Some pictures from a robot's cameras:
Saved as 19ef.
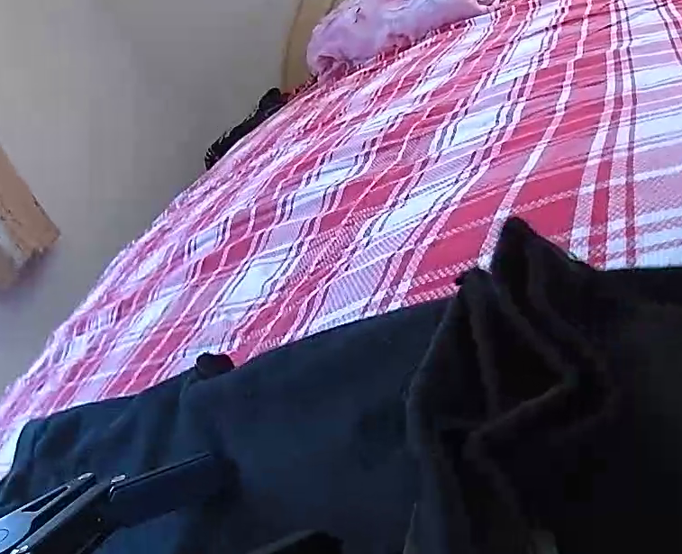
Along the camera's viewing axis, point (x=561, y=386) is 107 millimeters out.
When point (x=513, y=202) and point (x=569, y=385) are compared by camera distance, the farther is point (x=513, y=202).
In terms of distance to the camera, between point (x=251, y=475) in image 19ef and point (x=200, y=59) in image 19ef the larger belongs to point (x=200, y=59) in image 19ef.
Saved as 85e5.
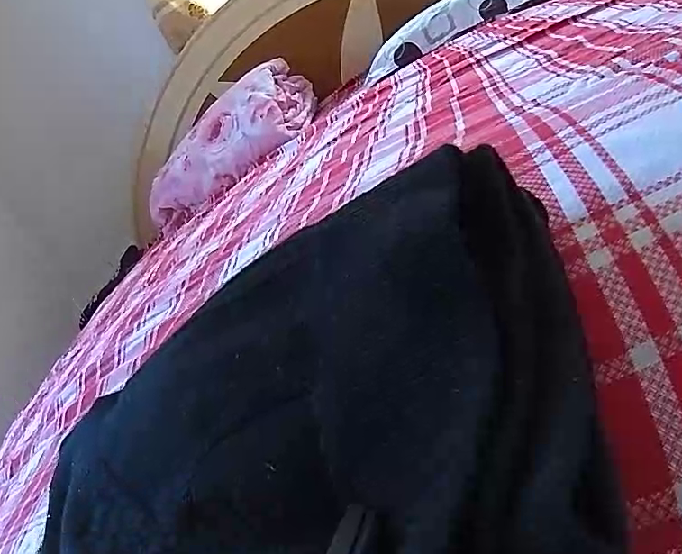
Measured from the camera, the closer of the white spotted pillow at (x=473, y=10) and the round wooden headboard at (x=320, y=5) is the white spotted pillow.
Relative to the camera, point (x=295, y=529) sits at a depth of 118 millimeters.
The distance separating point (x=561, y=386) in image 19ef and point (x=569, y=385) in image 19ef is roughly 2 millimeters.
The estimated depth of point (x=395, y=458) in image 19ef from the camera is 157 millimeters.
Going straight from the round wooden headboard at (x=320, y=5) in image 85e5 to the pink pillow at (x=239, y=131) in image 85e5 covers 634 millimeters.
